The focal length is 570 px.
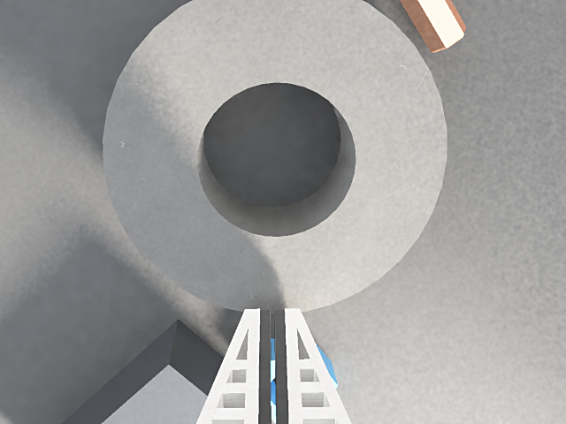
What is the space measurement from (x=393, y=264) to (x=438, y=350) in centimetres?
4.4

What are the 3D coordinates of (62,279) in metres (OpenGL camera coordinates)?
(-0.055, -0.017, -0.141)

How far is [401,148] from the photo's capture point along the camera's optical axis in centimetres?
11.6

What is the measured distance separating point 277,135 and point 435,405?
89mm

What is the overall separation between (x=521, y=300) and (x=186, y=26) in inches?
4.31

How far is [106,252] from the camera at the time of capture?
139mm

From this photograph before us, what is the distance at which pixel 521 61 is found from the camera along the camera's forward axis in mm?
131

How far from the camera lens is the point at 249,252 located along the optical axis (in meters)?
0.12

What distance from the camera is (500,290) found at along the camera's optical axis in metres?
0.15

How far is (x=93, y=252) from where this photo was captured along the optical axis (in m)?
0.14

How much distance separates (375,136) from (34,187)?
8.0cm

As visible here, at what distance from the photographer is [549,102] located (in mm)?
134

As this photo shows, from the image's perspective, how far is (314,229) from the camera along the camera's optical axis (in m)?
0.12

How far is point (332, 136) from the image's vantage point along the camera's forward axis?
5.26 inches

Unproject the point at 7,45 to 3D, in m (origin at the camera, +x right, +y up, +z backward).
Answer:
(-0.059, 0.036, -0.122)

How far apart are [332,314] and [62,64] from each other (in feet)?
0.29

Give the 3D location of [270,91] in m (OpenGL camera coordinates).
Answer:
(-0.003, 0.027, -0.129)
